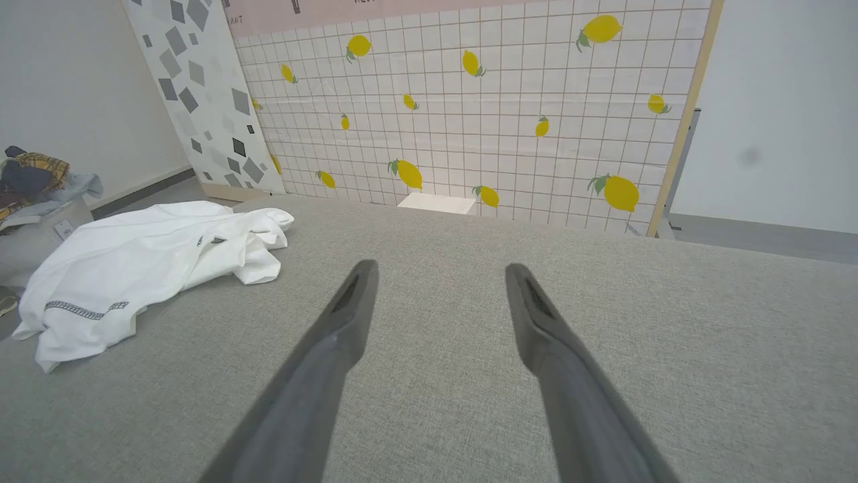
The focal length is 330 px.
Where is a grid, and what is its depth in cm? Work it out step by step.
Pixel: (472, 146)
Edge pixels: (259, 117), (680, 117)
Apparent size = 680 - 259 = 421 px
Real size ~ 123.9 cm
Distance from the camera = focal length * real size / apparent size = 330 * 123.9 / 421 = 97.1 cm
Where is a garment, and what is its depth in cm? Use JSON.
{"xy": [138, 255], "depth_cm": 35.8}
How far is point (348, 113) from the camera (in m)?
1.02
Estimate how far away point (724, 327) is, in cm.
25.3
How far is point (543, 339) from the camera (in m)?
0.08
